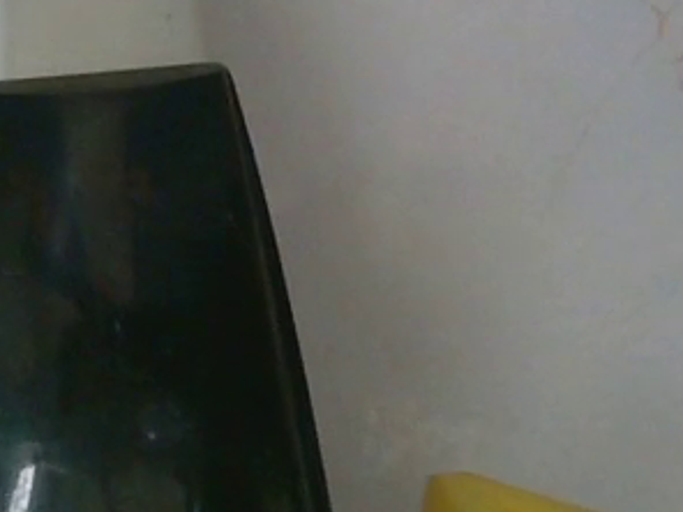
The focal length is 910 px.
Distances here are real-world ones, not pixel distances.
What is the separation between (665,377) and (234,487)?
9.0 centimetres

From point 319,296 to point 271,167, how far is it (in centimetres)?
2.2

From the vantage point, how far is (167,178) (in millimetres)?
78

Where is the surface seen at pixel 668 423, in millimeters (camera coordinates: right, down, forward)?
(45, 23, 138)

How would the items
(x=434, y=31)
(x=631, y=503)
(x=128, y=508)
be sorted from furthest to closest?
1. (x=434, y=31)
2. (x=631, y=503)
3. (x=128, y=508)

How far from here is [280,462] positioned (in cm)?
7.1

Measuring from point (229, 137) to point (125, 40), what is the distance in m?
0.018

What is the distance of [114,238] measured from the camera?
7.4cm

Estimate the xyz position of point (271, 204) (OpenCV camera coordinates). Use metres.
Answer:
(-0.011, -0.008, 0.138)

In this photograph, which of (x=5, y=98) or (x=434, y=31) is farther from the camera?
(x=434, y=31)

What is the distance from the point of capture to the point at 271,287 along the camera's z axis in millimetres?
77

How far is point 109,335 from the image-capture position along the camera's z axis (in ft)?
0.233

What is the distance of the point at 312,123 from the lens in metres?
0.144

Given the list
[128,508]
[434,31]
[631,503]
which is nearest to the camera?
[128,508]

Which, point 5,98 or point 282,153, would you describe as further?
point 282,153

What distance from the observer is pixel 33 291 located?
72 millimetres

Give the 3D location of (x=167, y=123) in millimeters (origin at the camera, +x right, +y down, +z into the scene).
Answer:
(-16, -12, 80)

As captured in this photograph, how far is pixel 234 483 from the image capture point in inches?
2.73

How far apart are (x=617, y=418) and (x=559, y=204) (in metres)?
0.033

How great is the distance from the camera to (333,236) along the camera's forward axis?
0.138 m

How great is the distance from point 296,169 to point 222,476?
0.254ft

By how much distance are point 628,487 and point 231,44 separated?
88 mm

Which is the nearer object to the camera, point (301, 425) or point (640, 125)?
point (301, 425)
